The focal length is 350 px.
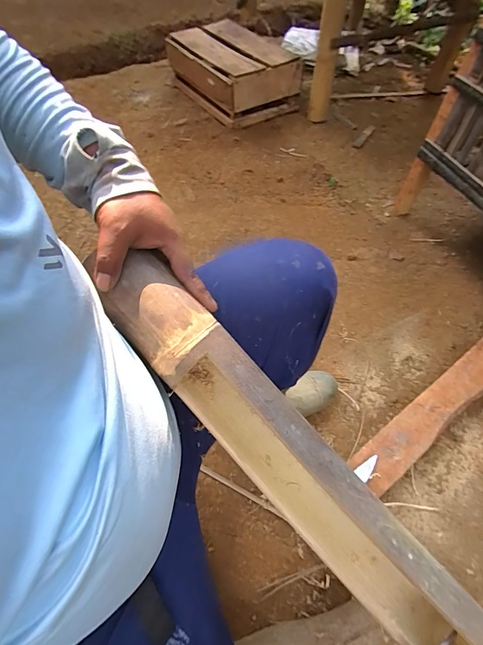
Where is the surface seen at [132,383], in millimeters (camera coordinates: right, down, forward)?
(-96, 54, 306)

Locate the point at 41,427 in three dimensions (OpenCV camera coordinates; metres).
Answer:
(-0.126, 0.066, 0.219)

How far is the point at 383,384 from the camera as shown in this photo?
0.848m

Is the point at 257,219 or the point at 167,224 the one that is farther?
the point at 257,219

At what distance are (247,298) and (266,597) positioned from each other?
1.928ft

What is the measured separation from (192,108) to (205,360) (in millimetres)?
1553

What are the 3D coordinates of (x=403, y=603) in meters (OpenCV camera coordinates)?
(0.171, 0.297, 0.368)

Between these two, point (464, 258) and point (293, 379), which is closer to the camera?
point (293, 379)

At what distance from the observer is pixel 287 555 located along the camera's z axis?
0.671m

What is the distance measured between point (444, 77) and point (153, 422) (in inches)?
82.96

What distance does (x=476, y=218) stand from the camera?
46.66 inches

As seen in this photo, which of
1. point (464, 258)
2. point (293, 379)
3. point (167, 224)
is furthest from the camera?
point (464, 258)

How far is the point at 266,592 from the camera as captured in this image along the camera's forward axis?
2.115 ft

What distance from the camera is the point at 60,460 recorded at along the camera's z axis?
8.91 inches

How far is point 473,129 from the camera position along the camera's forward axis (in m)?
0.904

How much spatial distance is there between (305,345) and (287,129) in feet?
4.359

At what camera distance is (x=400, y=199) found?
1.177 m

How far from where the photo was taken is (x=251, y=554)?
67.5 centimetres

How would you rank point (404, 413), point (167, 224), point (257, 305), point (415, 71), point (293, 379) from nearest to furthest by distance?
1. point (167, 224)
2. point (257, 305)
3. point (293, 379)
4. point (404, 413)
5. point (415, 71)

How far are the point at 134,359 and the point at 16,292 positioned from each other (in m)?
0.137

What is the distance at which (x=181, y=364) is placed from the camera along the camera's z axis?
1.086 ft

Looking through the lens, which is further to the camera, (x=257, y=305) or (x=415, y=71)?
(x=415, y=71)

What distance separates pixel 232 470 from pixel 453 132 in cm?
104.9
